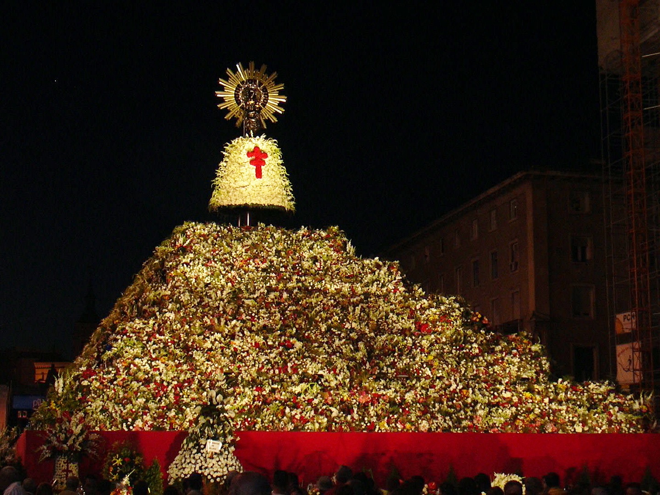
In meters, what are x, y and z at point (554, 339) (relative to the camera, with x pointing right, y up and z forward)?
(12.95, -5.30, 53.03)

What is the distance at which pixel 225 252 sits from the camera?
30859 mm

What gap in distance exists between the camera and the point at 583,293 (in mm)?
54312

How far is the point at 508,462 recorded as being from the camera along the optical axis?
21375mm

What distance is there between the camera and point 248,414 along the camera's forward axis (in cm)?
2317

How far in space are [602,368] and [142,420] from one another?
3716cm

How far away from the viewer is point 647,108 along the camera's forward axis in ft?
139

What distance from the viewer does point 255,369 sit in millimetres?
24688

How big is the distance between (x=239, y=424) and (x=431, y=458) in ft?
16.0

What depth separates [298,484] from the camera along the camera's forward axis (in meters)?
15.5

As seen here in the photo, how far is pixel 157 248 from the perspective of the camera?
103ft

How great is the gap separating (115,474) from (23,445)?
3.35 m

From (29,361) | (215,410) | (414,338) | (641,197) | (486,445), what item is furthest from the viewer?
(29,361)

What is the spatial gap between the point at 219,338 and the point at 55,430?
7292mm

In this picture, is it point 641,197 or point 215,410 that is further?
point 641,197

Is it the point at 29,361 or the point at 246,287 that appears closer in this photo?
the point at 246,287

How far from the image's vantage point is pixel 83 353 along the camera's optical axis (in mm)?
28172

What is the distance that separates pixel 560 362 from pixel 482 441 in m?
33.2

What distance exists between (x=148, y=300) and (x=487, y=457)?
39.8 ft

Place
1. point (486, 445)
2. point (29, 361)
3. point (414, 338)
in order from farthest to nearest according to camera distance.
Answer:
point (29, 361), point (414, 338), point (486, 445)

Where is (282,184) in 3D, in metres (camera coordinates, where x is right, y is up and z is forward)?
(-1.75, 2.30, 33.59)

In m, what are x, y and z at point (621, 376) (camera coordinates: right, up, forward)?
(13.77, -6.10, 43.44)

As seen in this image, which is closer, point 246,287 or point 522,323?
point 246,287
